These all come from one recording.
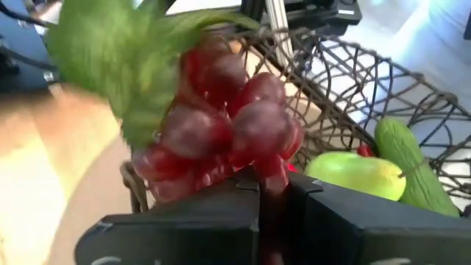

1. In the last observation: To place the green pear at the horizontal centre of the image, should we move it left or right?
Left
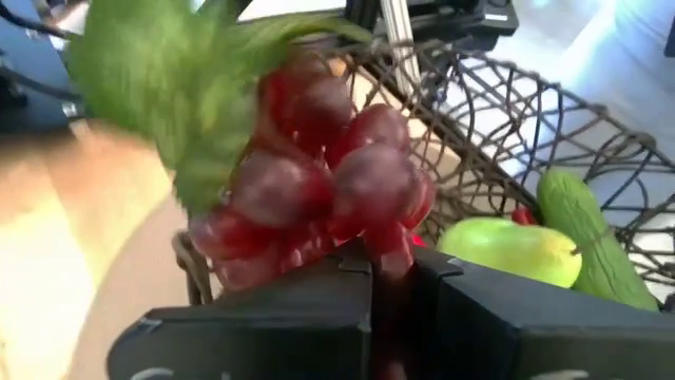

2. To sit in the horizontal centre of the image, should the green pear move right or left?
Left
